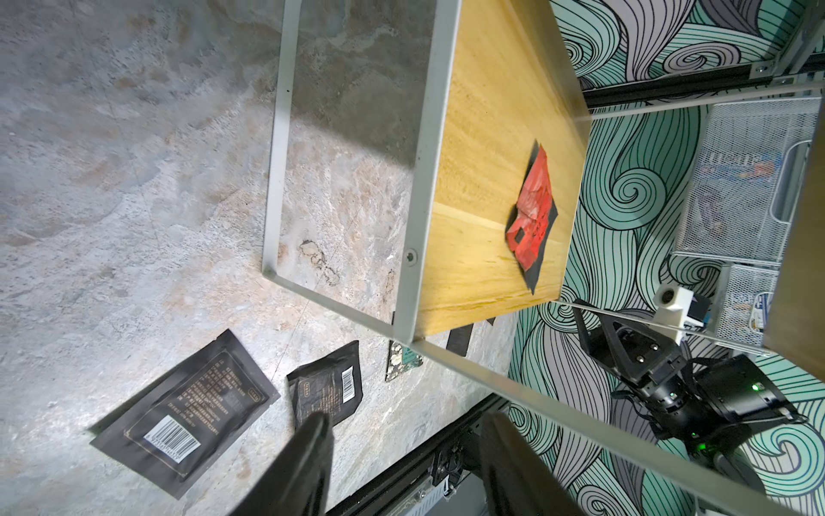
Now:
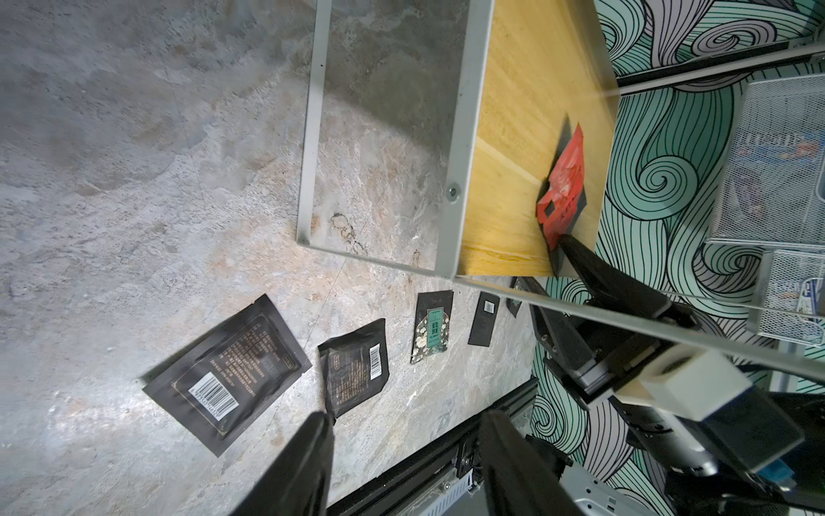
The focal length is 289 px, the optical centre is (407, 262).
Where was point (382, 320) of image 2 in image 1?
[355, 342]
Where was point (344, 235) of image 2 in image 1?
[314, 262]
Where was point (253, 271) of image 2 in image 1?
[215, 307]
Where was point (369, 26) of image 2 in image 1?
[340, 47]
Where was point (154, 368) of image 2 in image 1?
[104, 419]
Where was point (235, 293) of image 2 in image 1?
[195, 331]
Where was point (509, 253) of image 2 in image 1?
[472, 302]
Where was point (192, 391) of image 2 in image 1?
[148, 437]
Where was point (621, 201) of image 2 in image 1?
[595, 210]
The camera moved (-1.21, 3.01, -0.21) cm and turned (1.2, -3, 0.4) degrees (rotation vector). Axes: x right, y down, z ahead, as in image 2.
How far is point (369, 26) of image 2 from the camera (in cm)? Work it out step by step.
Match in image 1: (340, 47)
Lens distortion: small, but non-square pixels can throw off triangulation
Depth by eye ~ 26.5 cm
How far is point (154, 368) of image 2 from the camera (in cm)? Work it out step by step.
Match in image 1: (104, 419)
Lens distortion: small, but non-square pixels can throw off triangulation
Depth by eye ~ 18.7 cm
